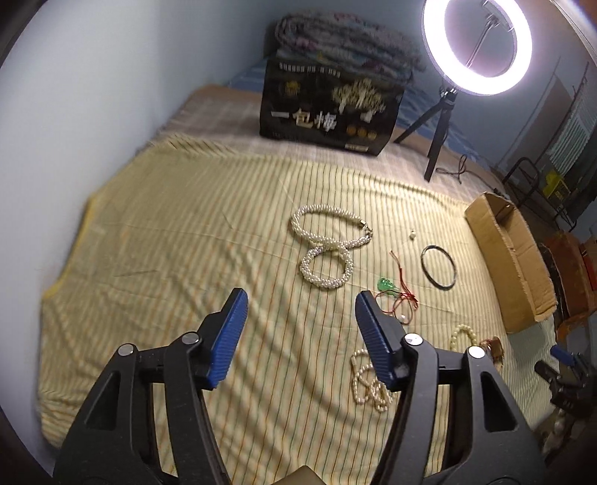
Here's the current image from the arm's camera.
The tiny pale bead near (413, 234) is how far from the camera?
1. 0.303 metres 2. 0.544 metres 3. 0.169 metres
1
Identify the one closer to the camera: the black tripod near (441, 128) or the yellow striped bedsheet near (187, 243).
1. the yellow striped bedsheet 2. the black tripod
1
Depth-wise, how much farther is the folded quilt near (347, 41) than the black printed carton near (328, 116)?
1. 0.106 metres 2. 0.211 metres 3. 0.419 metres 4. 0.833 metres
3
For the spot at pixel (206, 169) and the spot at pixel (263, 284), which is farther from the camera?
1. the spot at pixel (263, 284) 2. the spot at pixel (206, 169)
2
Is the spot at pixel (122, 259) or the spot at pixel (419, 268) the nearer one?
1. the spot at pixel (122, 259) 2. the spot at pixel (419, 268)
1
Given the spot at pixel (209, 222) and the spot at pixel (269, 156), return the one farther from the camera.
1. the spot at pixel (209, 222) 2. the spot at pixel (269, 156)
2
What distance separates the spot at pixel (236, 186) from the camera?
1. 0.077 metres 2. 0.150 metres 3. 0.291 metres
3
